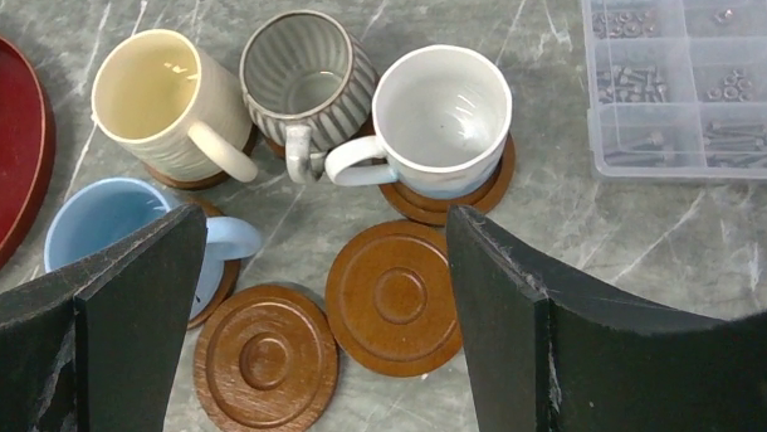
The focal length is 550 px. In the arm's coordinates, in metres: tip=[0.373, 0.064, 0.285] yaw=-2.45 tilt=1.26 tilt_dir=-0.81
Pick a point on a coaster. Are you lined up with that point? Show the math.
Coaster: pixel (389, 295)
Where the gripper would land if lowered vertically: (408, 309)
Error right in the picture ≈ -0.014 m
Error up in the picture ≈ 0.009 m
Picture right, in the arm's axes = (cos(yaw), sin(yaw)) = (cos(-2.45), sin(-2.45)) = (-0.770, -0.638)
Picture up, in the arm's axes = (-sin(yaw), cos(yaw)) = (0.638, -0.770)
Move = error right × picture right + error up × picture up = -0.014 × (-0.770, -0.638) + 0.009 × (0.638, -0.770) = (0.017, 0.002) m
Target = tip + move = (0.373, 0.064) + (0.017, 0.002) = (0.390, 0.066) m
Distance to move = √(0.017² + 0.002²) = 0.017 m
Lined up (within 0.02 m)? 0.017 < 0.02, so yes
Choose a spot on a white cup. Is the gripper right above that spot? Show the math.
White cup: pixel (444, 98)
Where the gripper would land if lowered vertically: (408, 309)
Error right in the picture ≈ 0.035 m
Error up in the picture ≈ 0.147 m
Picture right, in the arm's axes = (cos(yaw), sin(yaw)) = (cos(-2.45), sin(-2.45)) = (-0.770, -0.638)
Picture up, in the arm's axes = (-sin(yaw), cos(yaw)) = (0.638, -0.770)
Move = error right × picture right + error up × picture up = 0.035 × (-0.770, -0.638) + 0.147 × (0.638, -0.770) = (0.067, -0.136) m
Target = tip + move = (0.373, 0.064) + (0.067, -0.136) = (0.440, -0.072) m
Distance to move = √(0.067² + (-0.136)²) = 0.152 m
Lined up (within 0.02 m)? 0.152 ≥ 0.02, so no
